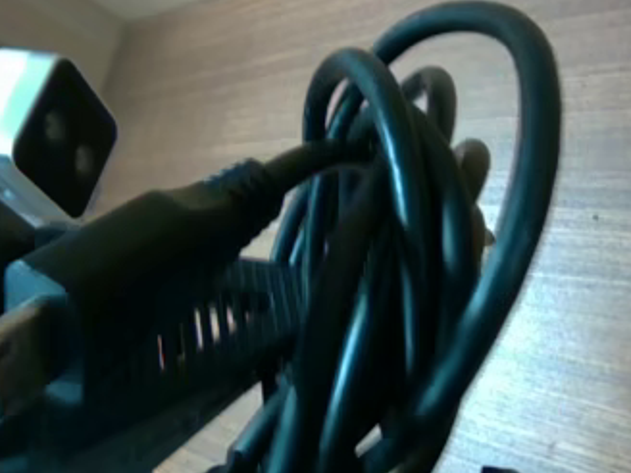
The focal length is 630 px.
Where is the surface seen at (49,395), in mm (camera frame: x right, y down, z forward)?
(-59, 36, 142)

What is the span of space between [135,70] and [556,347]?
2.246 ft

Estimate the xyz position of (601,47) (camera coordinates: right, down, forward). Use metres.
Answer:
(0.185, -0.123, 0.395)

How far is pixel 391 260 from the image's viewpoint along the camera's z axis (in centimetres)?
9.9

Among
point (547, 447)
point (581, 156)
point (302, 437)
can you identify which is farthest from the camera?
point (581, 156)

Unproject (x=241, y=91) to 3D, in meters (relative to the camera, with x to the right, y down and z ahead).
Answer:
(-0.075, -0.150, 0.663)

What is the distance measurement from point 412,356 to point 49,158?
154 millimetres

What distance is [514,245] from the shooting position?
0.303 feet

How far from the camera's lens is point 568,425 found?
1.094 feet

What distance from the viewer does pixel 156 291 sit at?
151 millimetres

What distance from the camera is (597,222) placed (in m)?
0.360

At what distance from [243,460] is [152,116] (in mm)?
731

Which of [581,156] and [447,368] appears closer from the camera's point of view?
[447,368]

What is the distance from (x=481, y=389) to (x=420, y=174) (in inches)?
12.13

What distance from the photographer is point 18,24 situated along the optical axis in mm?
817

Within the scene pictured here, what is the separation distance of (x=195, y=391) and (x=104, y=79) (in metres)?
0.820

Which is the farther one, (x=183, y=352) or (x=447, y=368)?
(x=183, y=352)

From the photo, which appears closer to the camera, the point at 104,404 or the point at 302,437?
the point at 302,437

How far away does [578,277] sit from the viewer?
357mm

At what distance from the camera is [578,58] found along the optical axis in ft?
1.326

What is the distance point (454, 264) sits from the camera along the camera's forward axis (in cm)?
9.6

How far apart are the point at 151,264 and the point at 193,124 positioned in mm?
581

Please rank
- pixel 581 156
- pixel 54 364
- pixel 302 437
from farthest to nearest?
pixel 581 156, pixel 54 364, pixel 302 437
